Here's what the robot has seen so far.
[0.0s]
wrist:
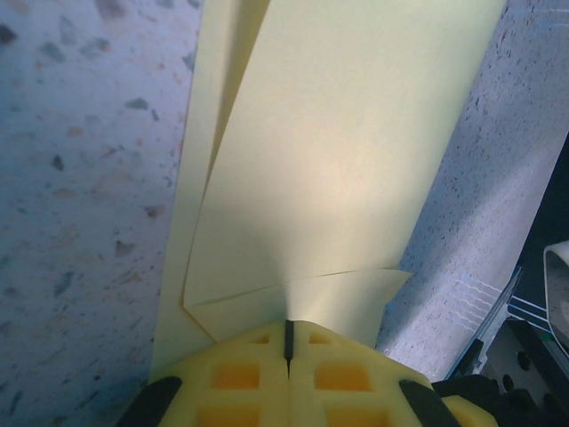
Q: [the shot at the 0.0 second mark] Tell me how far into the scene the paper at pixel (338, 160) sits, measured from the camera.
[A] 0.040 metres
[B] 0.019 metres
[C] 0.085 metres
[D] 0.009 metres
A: C
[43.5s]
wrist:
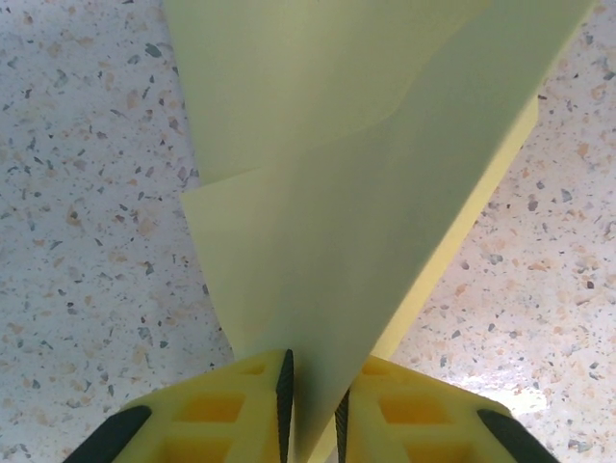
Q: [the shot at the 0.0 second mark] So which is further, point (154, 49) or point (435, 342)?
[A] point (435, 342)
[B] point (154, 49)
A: A
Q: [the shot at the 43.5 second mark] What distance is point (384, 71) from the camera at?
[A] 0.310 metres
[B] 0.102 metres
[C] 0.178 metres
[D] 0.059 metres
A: B
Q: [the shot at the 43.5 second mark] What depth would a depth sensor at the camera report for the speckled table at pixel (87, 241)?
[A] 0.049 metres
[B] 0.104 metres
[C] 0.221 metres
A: B
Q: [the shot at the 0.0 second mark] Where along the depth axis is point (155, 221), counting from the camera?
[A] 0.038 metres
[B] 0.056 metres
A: B
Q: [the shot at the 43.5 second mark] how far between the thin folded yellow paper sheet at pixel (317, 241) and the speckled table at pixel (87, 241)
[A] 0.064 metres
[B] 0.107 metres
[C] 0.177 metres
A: A
